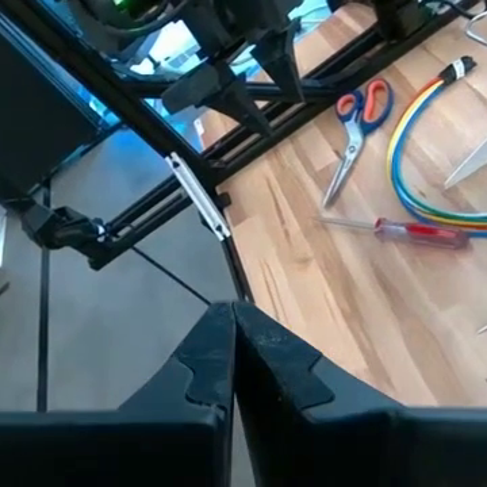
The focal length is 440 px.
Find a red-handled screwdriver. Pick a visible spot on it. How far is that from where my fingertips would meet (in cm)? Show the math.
Where the fingertips would meet: at (234, 319), depth ≈ 10.9 cm
Red-handled screwdriver: at (420, 234), depth ≈ 47.4 cm
Ahead = object depth − fingertip depth = 47.4 − 10.9 = 36.5 cm
Right of the fingertips ≈ 23.8 cm
Down from the fingertips ≈ -3.0 cm
Total distance = √(ahead² + right² + down²) = √(36.5² + 23.8² + (-3.0)²) = 43.7 cm
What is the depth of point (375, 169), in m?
0.559
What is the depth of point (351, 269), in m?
0.518
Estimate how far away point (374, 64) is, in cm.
62.0
